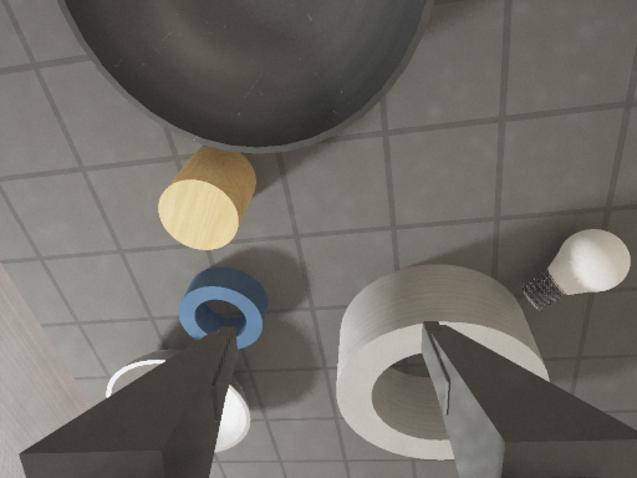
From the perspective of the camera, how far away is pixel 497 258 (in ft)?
0.86

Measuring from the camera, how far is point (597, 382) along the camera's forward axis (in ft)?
1.02

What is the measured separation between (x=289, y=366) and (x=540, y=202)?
0.635 ft

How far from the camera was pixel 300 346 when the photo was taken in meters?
0.32

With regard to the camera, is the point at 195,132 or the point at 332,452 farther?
the point at 332,452

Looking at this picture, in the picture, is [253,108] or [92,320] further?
[92,320]

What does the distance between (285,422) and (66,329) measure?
0.571 feet

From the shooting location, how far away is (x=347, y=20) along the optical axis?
0.20 metres

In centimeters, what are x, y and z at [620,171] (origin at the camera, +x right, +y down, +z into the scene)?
(14.8, -3.3, 23.0)

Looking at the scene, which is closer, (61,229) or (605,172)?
(605,172)

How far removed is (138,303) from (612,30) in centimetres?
29.6

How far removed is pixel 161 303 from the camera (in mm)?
306

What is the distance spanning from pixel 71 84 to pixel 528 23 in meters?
0.21

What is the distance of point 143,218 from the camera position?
270 mm

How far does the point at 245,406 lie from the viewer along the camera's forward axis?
1.005 ft

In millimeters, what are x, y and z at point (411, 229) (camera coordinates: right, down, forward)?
(51, -5, 259)

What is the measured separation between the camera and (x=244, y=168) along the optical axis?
9.32 inches
